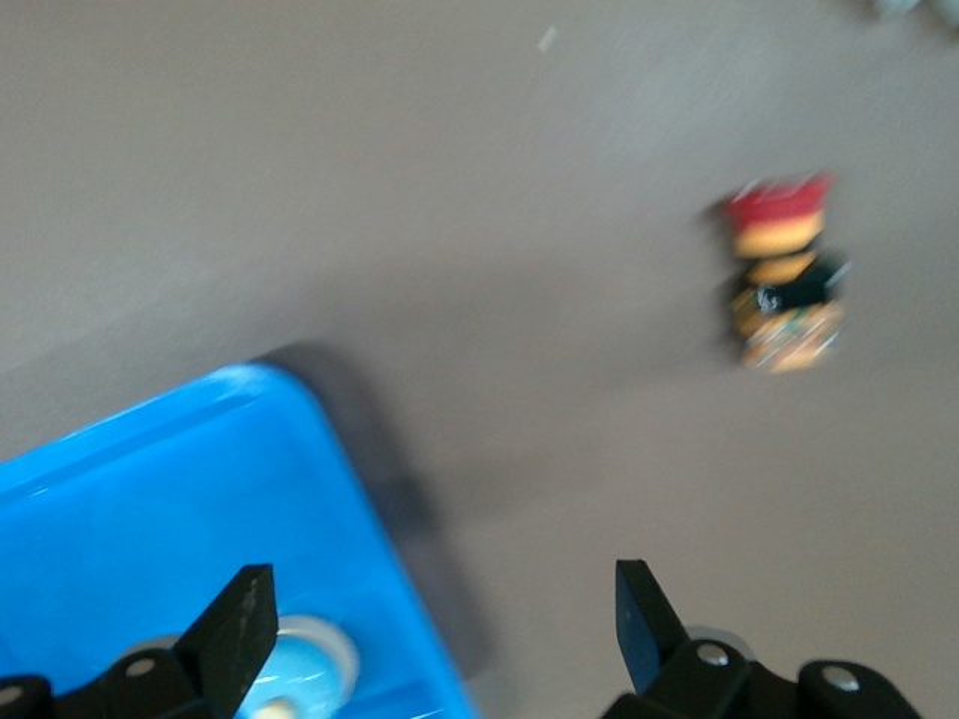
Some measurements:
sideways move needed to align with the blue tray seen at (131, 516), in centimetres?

left by 18.9 centimetres

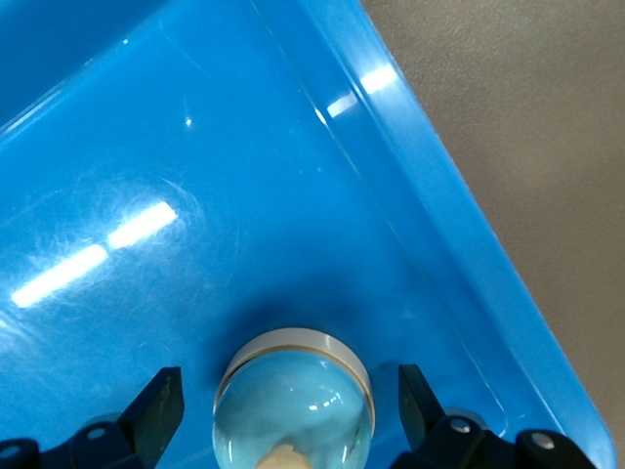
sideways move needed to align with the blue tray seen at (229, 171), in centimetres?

left by 2.3 centimetres

